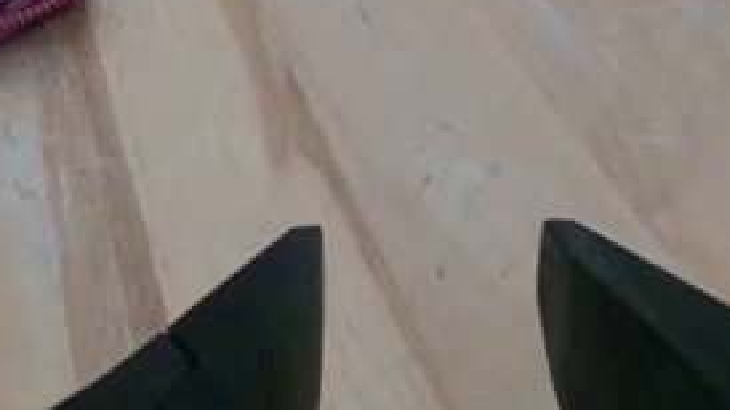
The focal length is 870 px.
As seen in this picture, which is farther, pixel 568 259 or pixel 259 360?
pixel 568 259

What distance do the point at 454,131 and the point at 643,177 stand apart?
0.041 m

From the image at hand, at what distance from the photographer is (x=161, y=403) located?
6.3 cm

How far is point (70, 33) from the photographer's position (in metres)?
0.249

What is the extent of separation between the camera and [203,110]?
21.5cm

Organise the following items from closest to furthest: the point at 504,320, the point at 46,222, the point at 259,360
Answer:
1. the point at 259,360
2. the point at 504,320
3. the point at 46,222

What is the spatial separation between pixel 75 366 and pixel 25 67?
102mm

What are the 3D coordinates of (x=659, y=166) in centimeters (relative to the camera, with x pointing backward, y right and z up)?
(-16.6, 5.6, 0.8)

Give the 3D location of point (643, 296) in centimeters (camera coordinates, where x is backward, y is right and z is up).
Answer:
(-8.3, 2.6, -0.8)

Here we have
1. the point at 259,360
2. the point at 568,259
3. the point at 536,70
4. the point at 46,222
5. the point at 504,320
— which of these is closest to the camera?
the point at 259,360

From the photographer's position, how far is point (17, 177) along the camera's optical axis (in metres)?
0.226

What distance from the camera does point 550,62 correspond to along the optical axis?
0.611ft

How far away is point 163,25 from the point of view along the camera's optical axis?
0.236 metres

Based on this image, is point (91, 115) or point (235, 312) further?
point (91, 115)

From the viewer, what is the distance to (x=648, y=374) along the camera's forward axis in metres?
0.078

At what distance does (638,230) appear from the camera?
6.37 inches

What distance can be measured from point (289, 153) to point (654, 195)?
0.081 meters

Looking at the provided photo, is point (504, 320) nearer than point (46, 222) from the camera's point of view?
Yes

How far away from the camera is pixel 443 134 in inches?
7.34

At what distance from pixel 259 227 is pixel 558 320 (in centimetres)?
10.3

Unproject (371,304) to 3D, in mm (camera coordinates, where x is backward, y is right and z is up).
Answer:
(-173, 1, -19)

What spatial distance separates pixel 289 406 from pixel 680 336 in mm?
35

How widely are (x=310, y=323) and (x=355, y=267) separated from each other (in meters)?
0.089
